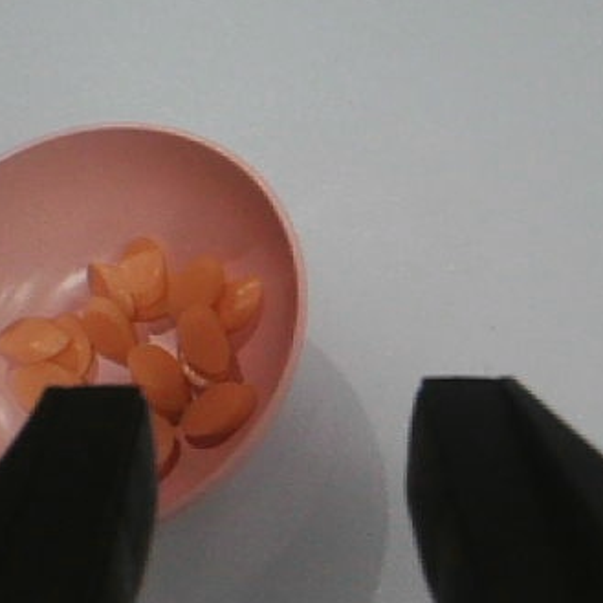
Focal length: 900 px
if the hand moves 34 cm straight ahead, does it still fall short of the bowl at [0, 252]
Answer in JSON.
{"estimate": false}

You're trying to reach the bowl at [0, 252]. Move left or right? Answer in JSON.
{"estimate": "left"}

